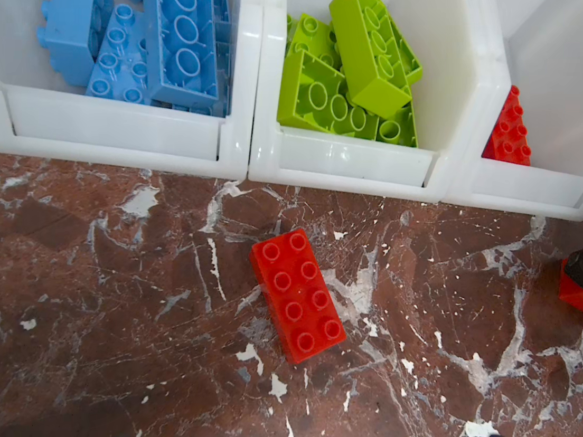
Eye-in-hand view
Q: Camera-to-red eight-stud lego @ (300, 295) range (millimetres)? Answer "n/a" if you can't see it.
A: about 189 millimeters
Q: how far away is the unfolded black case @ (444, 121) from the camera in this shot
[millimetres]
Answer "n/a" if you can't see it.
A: n/a
